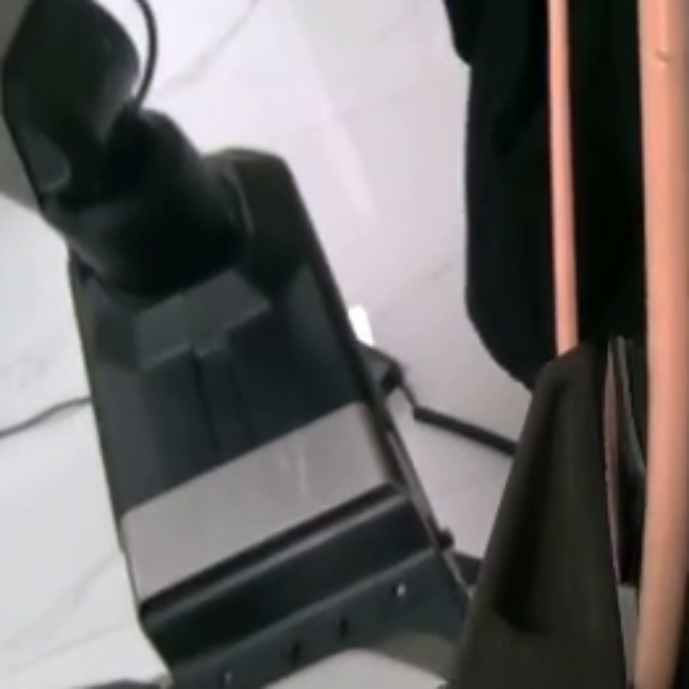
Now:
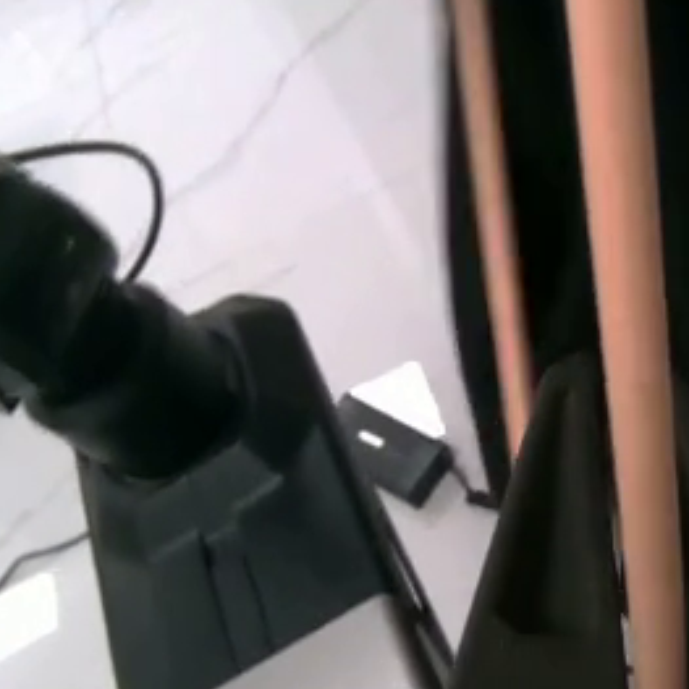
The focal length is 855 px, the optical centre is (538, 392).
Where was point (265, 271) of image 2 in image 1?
hidden
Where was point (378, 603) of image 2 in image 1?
[355, 409]
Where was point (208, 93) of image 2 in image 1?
[179, 2]
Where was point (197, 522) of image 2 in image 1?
[189, 337]
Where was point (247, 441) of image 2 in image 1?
[241, 269]
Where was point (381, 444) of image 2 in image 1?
hidden
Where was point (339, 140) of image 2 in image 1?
[311, 62]
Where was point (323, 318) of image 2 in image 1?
hidden
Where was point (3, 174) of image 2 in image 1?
out of view
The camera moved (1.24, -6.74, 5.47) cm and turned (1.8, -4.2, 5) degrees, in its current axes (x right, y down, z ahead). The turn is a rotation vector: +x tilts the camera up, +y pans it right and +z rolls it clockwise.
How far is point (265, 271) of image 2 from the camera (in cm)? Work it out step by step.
In image 1: hidden, so can't triangulate
Depth by eye ≈ 155.7 cm
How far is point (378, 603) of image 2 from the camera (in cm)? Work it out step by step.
In image 1: (355, 409)
Lens distortion: small
Without the rotation = (355, 409) rotated by (-1.8, 4.2, -5) degrees = (423, 448)
Shift in y = 448 - 603 = -155 px
Pixels from centre = 448 - 392 = 56 px
Depth = (focal length · move down - pixels from centre · move ahead) / shift = (855 · (-6.74) - 56 · 5.47) / (-155) = (-5762.7 - 306.32) / (-155) = -6069.02 / (-155) = 39.2 cm
